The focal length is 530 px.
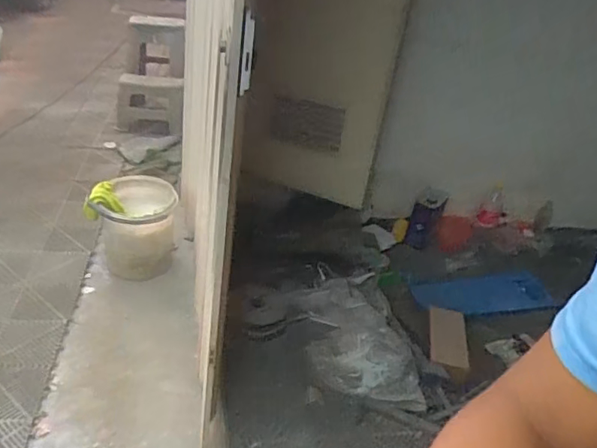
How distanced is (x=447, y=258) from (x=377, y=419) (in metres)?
0.984

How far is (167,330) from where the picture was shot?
1912mm

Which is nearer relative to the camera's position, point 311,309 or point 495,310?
point 311,309

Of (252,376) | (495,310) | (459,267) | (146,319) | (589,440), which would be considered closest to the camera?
(589,440)

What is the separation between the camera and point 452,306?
2.139 meters

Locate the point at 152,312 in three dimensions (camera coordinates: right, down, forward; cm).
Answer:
(-54.0, 32.7, 194.9)

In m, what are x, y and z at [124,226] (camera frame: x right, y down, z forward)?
(-0.608, 0.009, 1.828)

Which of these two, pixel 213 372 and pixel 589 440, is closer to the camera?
pixel 589 440

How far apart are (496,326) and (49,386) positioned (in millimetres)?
1601

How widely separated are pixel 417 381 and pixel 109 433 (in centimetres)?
95.7

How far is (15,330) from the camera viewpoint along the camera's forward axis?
5.531 feet

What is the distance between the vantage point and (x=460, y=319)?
209.1 centimetres

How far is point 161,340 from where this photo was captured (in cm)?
185.6

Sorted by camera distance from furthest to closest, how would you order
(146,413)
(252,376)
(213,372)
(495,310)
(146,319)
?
1. (495,310)
2. (146,319)
3. (252,376)
4. (146,413)
5. (213,372)

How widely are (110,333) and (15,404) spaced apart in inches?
14.71

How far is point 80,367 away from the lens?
164.7 cm

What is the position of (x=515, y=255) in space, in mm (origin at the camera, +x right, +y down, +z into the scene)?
(1021, 147, 2578)

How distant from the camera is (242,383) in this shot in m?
1.654

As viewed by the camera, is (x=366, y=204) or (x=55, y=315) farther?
(x=366, y=204)

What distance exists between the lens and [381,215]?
2.577m

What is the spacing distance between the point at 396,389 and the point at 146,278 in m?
0.998

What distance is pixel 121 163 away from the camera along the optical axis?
2.715 metres

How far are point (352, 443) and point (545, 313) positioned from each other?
112.7 cm
